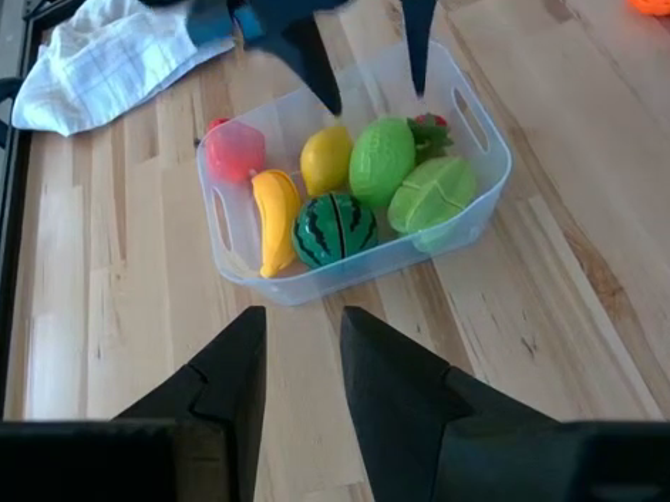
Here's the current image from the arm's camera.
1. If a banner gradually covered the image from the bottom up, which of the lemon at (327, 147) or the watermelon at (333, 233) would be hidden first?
the watermelon
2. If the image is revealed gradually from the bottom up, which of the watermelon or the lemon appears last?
the lemon
